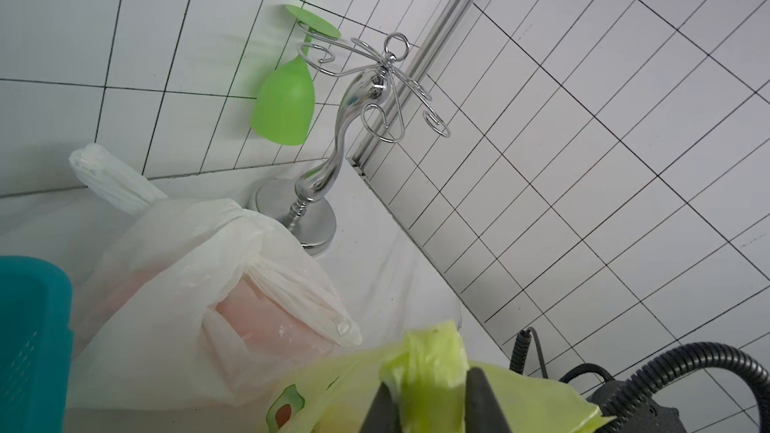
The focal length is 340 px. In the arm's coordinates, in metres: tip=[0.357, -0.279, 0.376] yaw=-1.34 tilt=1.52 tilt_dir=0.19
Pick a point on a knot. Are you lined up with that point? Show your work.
Knot: at (434, 369)
Spot straight below the gripper: (428, 382)
Offset right in the picture: about -0.006 m
Offset up in the picture: about -0.006 m (as if seen from straight overhead; perspective puts the point's pixel above the landing spot)
Picture right, in the arm's axes = (cos(yaw), sin(yaw)) = (cos(-1.34), sin(-1.34)) = (0.229, -0.973)
Picture up, in the arm's axes = (-sin(yaw), cos(yaw)) = (0.973, 0.229)
Move = offset right * picture right + offset up * picture up = -0.006 * (0.229, -0.973) + (-0.006) * (0.973, 0.229) = (-0.007, 0.004) m
Goal = tip + move = (0.357, -0.279) + (-0.007, 0.004) = (0.350, -0.275) m
Length of the move = sqrt((-0.007)^2 + 0.004^2) = 0.008 m
Lined up (within 0.02 m)? 0.008 < 0.02, so yes
